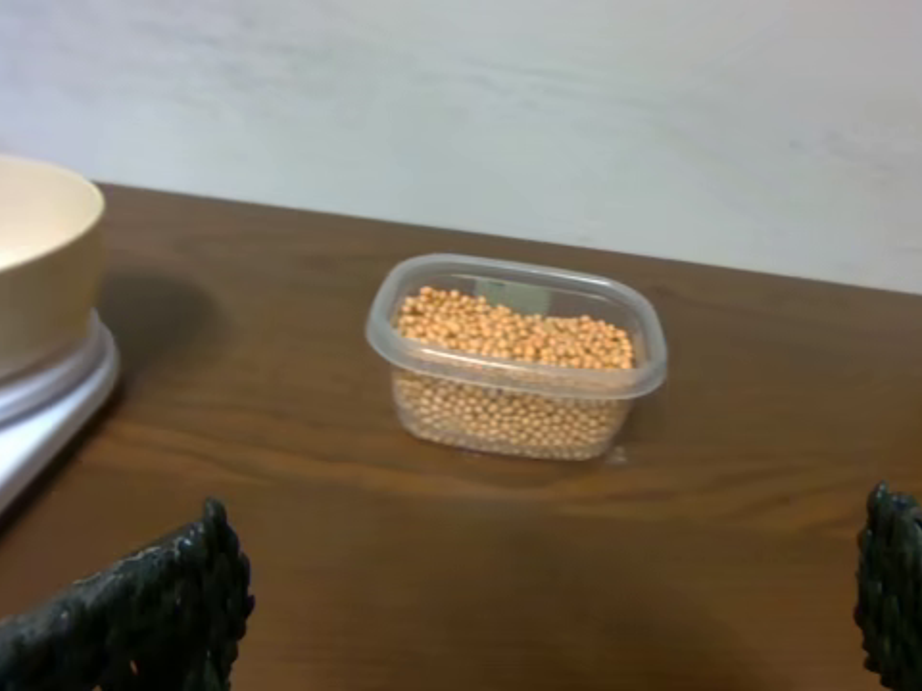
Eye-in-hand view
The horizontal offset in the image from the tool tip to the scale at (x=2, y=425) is 24.4 centimetres to the left.
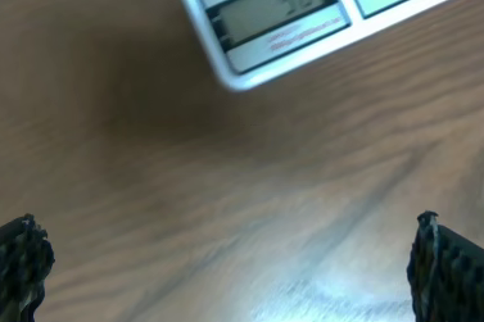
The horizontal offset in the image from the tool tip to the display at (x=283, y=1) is 2.6 centimetres to the right.
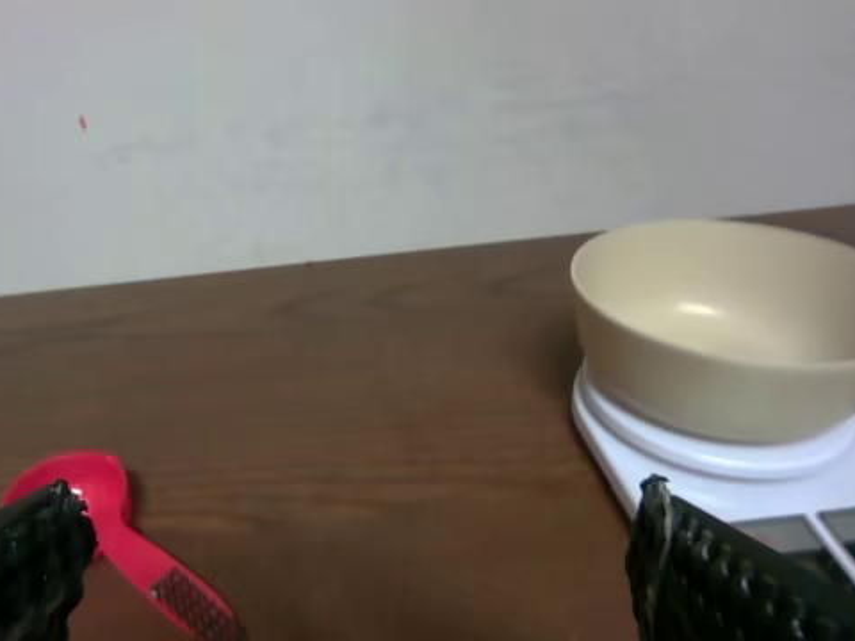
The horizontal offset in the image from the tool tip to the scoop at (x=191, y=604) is 8.0 centimetres to the left.
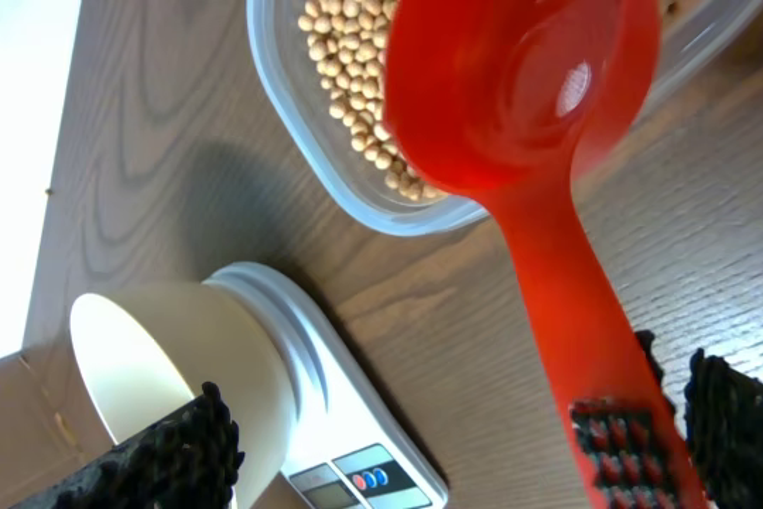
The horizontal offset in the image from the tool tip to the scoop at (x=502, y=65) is 1.7 centimetres to the right.
